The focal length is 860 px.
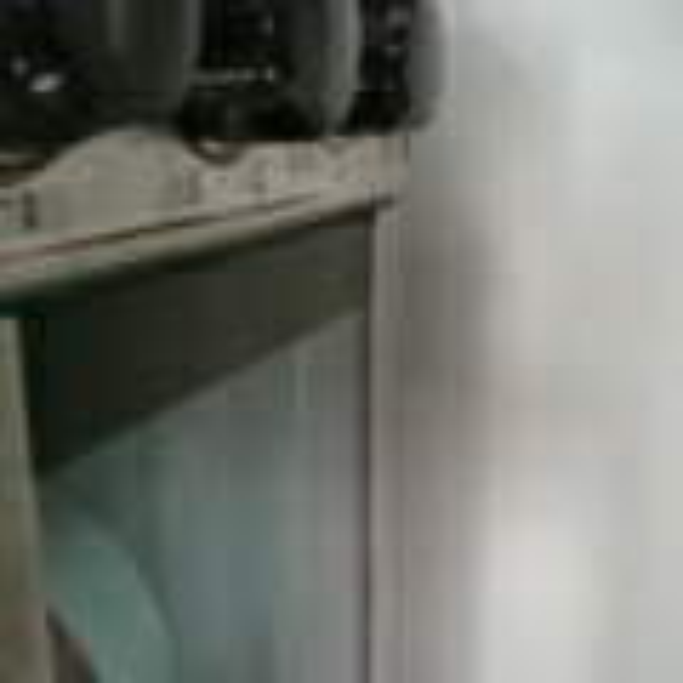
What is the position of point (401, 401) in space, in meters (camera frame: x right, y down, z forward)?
(0.011, 0.011, 0.291)

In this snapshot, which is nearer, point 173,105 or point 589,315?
point 173,105

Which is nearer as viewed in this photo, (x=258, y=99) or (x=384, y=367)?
(x=258, y=99)

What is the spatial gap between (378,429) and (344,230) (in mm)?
74

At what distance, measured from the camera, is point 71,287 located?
0.429ft

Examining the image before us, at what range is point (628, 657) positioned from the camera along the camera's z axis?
29.7cm

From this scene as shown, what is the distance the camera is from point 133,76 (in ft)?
0.356

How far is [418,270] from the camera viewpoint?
0.283 metres

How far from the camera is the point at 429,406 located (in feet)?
0.958

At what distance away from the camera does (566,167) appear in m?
0.263

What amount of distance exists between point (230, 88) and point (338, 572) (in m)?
0.182

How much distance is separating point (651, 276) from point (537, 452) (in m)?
0.068

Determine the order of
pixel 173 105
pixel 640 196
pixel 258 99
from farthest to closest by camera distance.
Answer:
pixel 640 196 → pixel 258 99 → pixel 173 105

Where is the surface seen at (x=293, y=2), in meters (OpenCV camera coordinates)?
(-0.012, -0.058, 0.138)

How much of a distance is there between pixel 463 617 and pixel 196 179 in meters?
0.203

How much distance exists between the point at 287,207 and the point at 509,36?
116 millimetres

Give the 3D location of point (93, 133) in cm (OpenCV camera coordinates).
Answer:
(-3.6, -3.1, 11.5)

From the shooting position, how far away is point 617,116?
258 millimetres

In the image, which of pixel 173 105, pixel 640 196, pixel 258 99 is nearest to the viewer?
pixel 173 105

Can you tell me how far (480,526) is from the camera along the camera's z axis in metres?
0.298

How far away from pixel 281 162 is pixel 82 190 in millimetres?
64

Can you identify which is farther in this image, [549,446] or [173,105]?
[549,446]

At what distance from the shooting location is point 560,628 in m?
0.300
